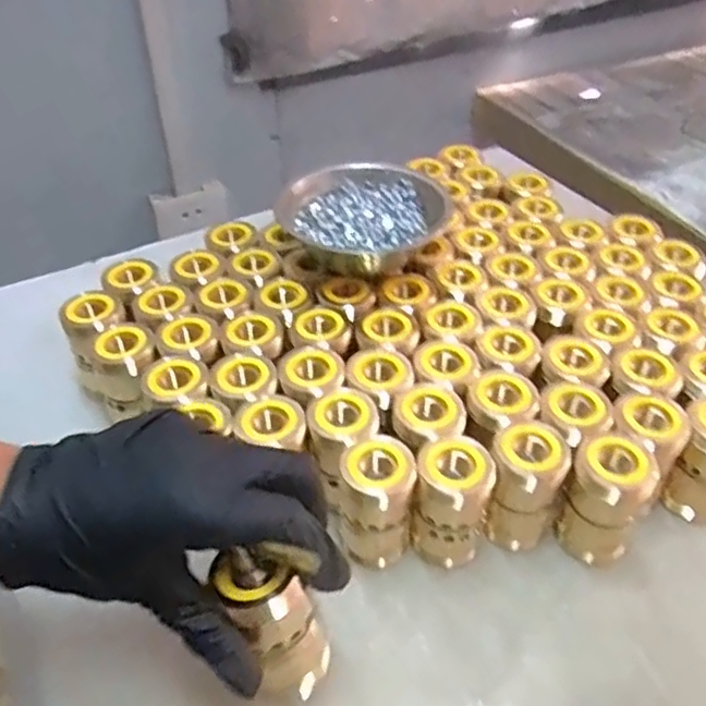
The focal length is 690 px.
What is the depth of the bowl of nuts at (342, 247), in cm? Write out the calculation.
Edge pixels: (275, 216), (451, 216)
Actual span ≈ 13.3 cm
Apparent span = 451 − 275 = 176 px
Depth = focal length × actual span / apparent span = 690 × 13.3 / 176 = 52.1 cm
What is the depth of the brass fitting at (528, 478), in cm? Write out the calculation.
Edge pixels: (534, 420), (522, 550)
Actual span ≈ 7.6 cm
Apparent span = √((534 − 522)² + (550 − 420)²) = 131 px
Depth = focal length × actual span / apparent span = 690 × 7.6 / 131 = 40.0 cm
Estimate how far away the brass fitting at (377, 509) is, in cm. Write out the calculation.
Edge pixels: (381, 435), (377, 568)
Actual span ≈ 7.6 cm
Apparent span = √((381 − 377)² + (568 − 435)²) = 133 px
Depth = focal length × actual span / apparent span = 690 × 7.6 / 133 = 39.4 cm
